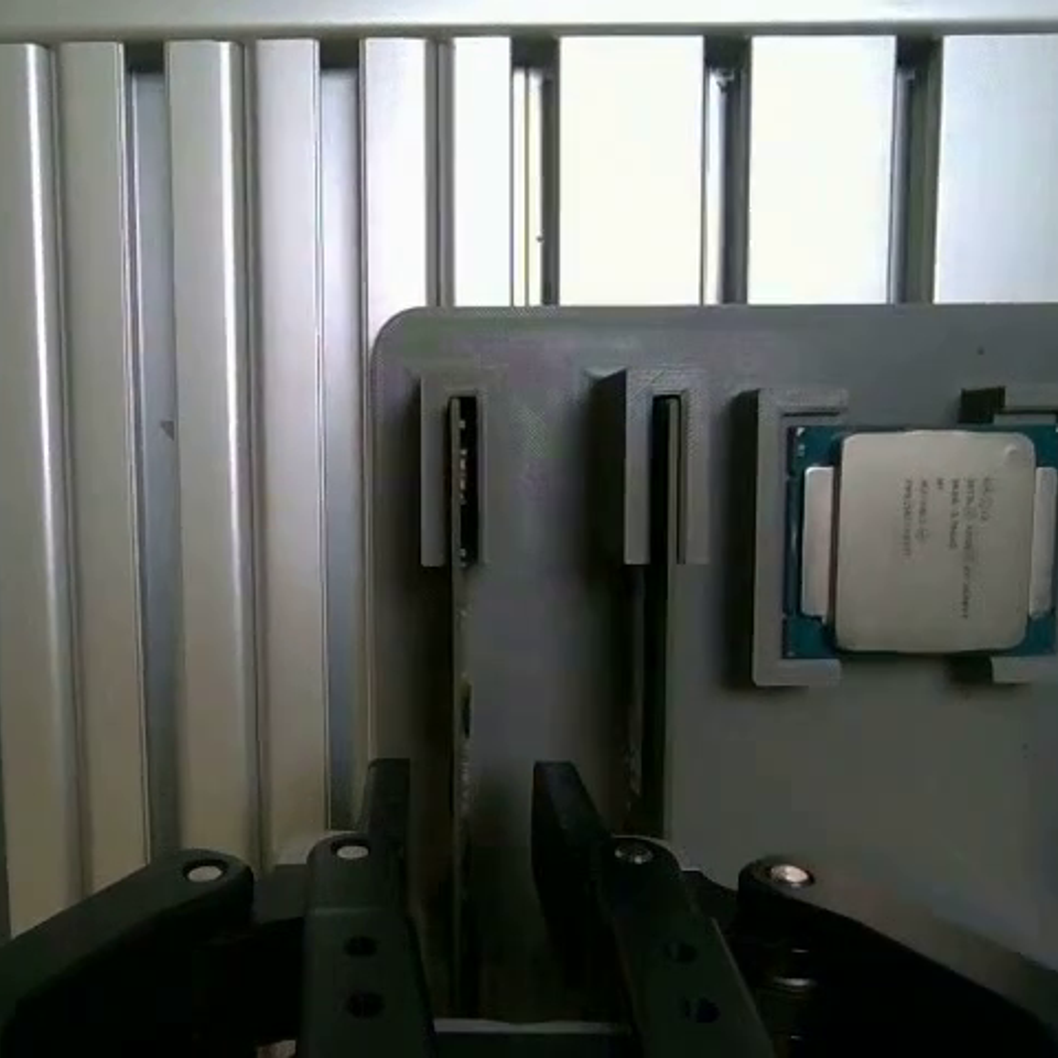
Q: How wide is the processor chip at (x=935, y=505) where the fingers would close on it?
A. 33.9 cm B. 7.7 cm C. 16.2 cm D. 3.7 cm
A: D. 3.7 cm
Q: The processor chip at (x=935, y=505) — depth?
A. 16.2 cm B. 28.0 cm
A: A. 16.2 cm
